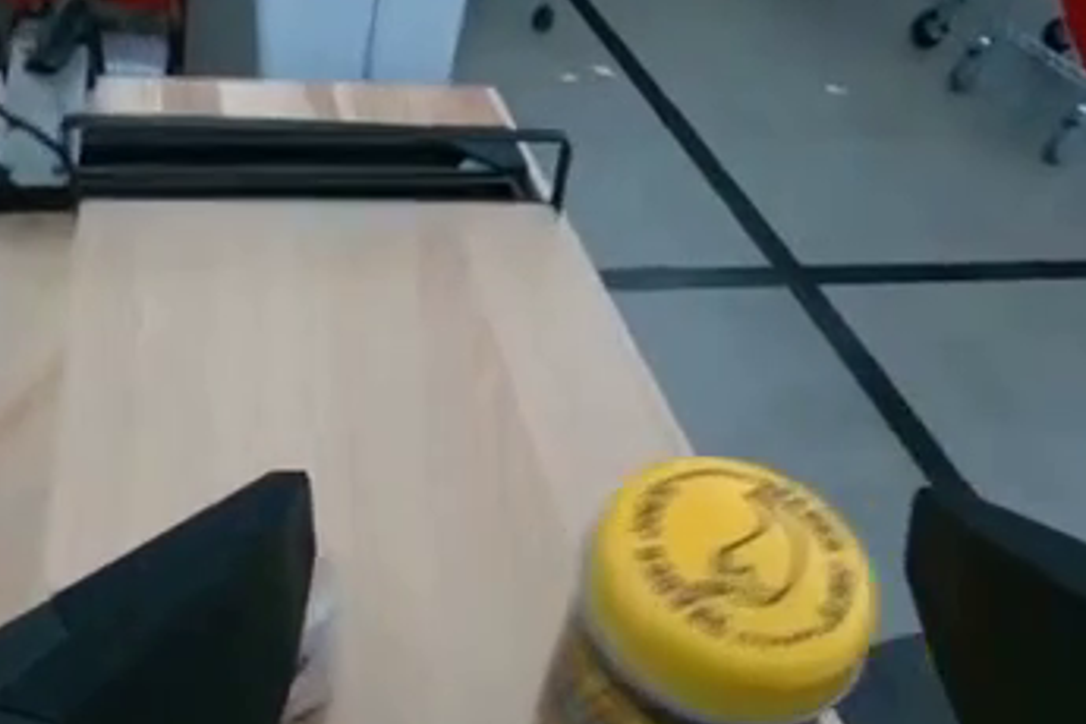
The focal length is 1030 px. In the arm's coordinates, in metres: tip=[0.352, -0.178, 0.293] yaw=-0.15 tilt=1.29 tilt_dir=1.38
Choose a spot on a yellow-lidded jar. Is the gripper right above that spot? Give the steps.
Yellow-lidded jar: at (722, 624)
Where the gripper would land: below the picture
Offset right in the picture ≈ 0.028 m
Offset up in the picture ≈ 0.025 m
Picture right, in the arm's axes = (cos(yaw), sin(yaw)) = (cos(-0.15), sin(-0.15)) = (0.989, -0.149)
Picture up, in the arm's axes = (-sin(yaw), cos(yaw)) = (0.149, 0.989)
Move = offset right × picture right + offset up × picture up = 0.028 × (0.989, -0.149) + 0.025 × (0.149, 0.989) = (0.031, 0.021) m
Goal = tip + move = (0.352, -0.178) + (0.031, 0.021) = (0.383, -0.157) m
Length of the move = √(0.031² + 0.021²) = 0.037 m
Lined up (within 0.02 m)? 0.037 ≥ 0.02, so no
